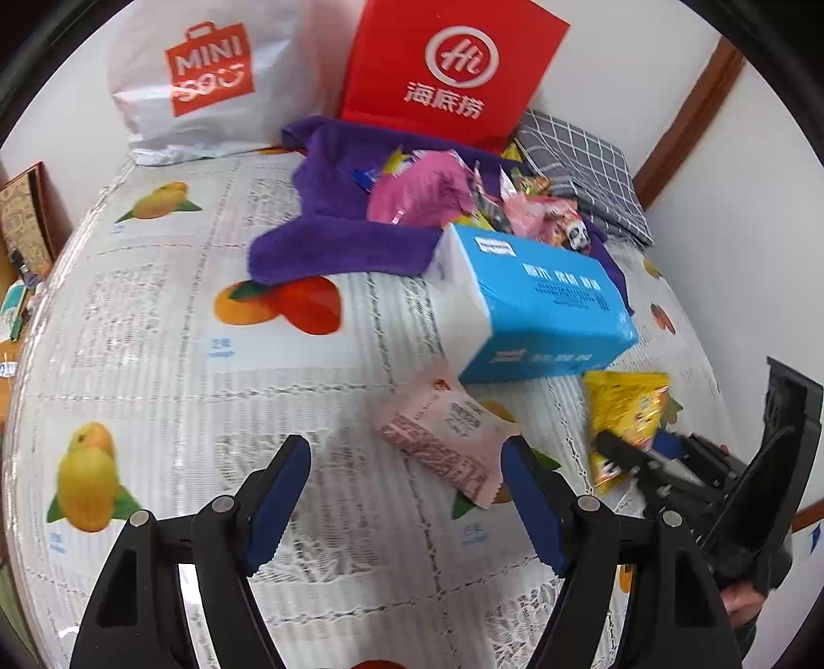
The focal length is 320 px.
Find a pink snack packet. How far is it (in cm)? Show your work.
Pixel: (443, 438)
Edge pixels: (427, 467), (476, 401)
Size in pixels = √((476 - 427)² + (467 - 401)²) = 82 px
Real size ≈ 4.3 cm
Distance from the camera = focal length · real size / size in pixels = 320 · 4.3 / 82 = 16.8 cm
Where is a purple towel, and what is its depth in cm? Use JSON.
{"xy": [335, 242], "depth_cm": 19.6}
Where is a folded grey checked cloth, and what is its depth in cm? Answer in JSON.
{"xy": [582, 170], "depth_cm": 40.7}
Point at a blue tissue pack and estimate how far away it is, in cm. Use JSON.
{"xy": [541, 309], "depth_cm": 16.9}
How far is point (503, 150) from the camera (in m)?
0.37
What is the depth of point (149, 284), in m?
0.16
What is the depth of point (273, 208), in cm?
23.1
